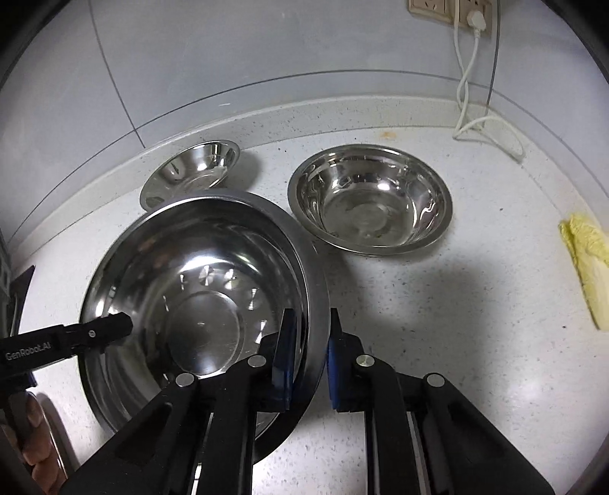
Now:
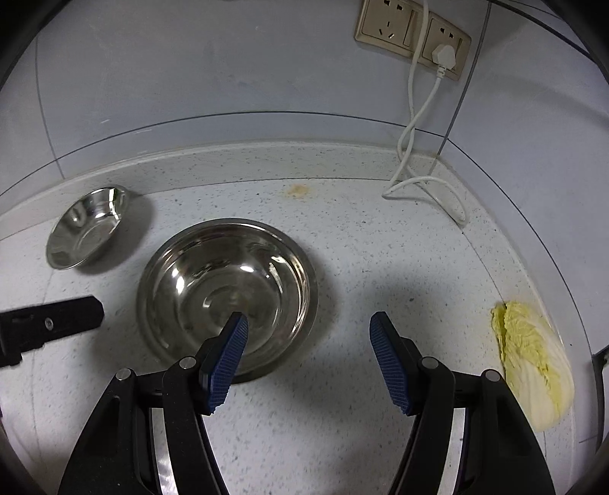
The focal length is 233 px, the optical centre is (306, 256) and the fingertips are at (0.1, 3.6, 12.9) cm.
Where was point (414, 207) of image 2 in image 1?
[479, 147]
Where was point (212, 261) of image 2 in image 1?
[353, 175]
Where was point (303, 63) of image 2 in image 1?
[372, 29]
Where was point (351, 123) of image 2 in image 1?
[416, 79]
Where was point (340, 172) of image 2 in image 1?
[415, 120]
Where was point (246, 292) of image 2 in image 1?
[383, 203]
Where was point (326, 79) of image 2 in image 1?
[392, 42]
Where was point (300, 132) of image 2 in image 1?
[378, 87]
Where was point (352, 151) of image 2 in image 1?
[422, 102]
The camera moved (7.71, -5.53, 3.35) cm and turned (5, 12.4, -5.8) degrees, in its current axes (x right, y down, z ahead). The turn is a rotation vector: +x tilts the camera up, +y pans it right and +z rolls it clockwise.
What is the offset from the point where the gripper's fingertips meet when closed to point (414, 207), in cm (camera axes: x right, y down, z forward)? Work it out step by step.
Same point in image 1: (479, 147)
Lens distortion: too large to triangulate
Depth by eye ≈ 29.9 cm
Right of the camera ≈ 15.1 cm
Down from the camera ≈ -6.9 cm
From the fingertips = (right, down, depth) − fingertips = (15.1, -6.9, 29.9) − (0.1, 3.6, 12.9) = (15.0, -10.5, 17.0) cm
Between the fingers? no
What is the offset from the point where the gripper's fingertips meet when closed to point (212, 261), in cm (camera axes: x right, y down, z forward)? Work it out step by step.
Same point in image 1: (353, 175)
Lens distortion: too large to triangulate
Depth by eye ≈ 18.4 cm
Right of the camera ≈ -7.9 cm
Down from the camera ≈ 0.4 cm
From the fingertips = (right, down, depth) − fingertips = (-7.9, 0.4, 18.4) − (0.1, 3.6, 12.9) = (-8.0, -3.2, 5.5) cm
Between the fingers? no
